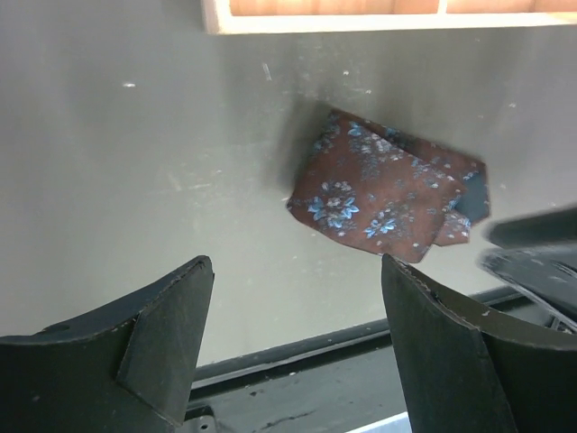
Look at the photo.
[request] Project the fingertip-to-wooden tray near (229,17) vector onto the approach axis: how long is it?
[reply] roughly 0.080 m
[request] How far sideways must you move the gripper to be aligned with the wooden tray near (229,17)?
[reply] left: 0.029 m
